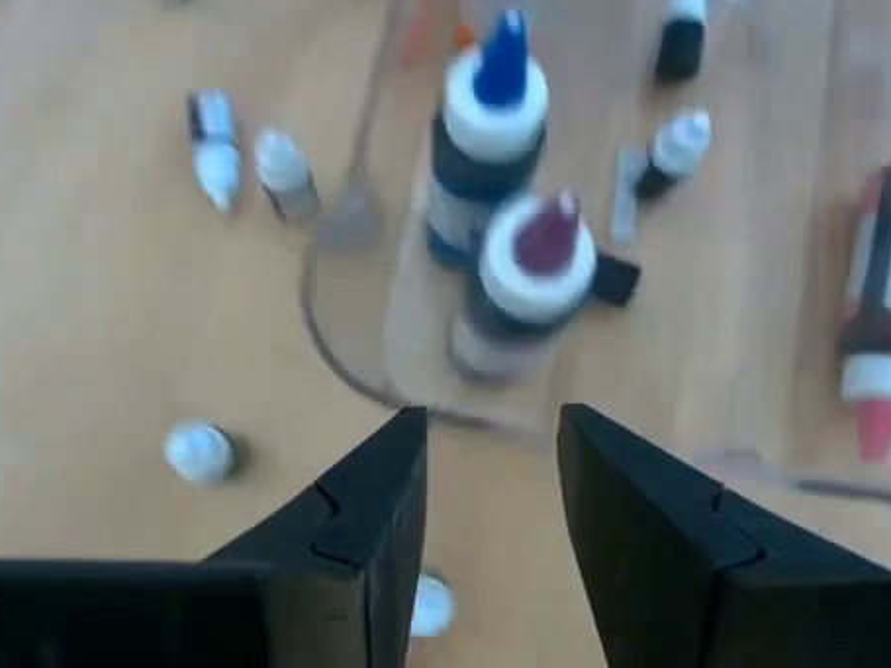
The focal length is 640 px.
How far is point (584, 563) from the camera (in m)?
0.09
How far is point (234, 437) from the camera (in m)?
0.24
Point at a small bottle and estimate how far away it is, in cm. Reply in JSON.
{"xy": [682, 138], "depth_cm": 23.3}
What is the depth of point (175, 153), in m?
0.27
